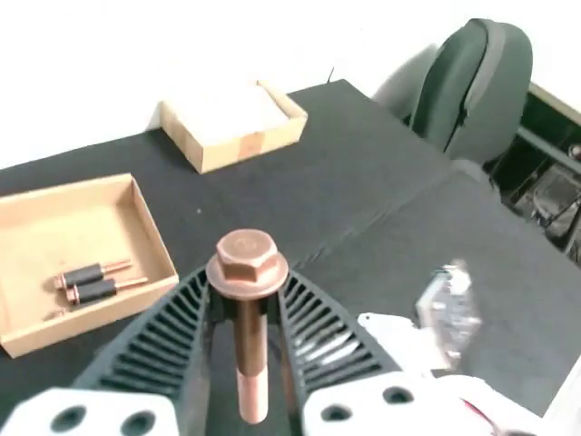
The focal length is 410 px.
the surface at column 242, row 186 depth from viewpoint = 63 cm.
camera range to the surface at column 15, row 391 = 37 cm.
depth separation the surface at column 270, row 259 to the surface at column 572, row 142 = 127 cm.
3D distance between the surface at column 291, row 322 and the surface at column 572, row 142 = 163 cm.
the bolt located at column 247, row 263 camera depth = 11 cm.
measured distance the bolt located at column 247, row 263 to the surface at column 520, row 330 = 57 cm.
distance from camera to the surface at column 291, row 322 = 10 cm.
